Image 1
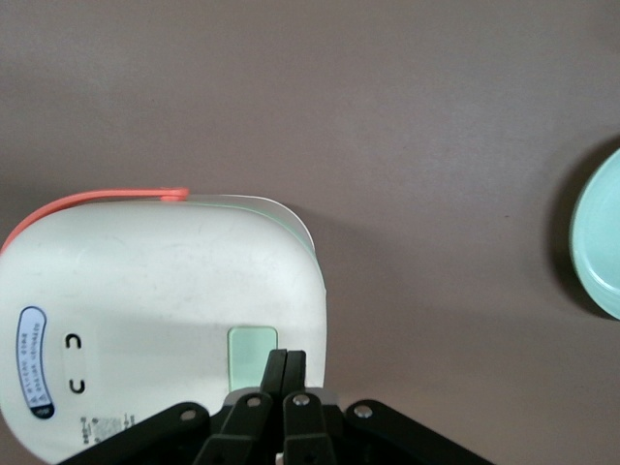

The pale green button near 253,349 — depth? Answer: 19.1 centimeters
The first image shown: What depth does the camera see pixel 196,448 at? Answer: 8.0 centimeters
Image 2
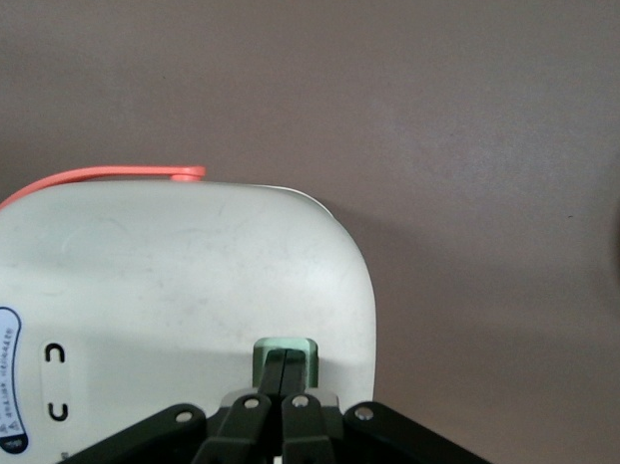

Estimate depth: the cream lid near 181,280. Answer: 14.6 centimeters
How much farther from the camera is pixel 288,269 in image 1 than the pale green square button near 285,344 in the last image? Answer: 4.2 centimeters
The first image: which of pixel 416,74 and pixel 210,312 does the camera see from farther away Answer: Pixel 416,74
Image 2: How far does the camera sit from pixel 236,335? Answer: 14.8 centimeters
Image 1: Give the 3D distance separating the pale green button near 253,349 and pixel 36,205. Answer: 29.7 centimeters
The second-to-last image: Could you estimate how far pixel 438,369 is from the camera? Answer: 39.1 centimeters
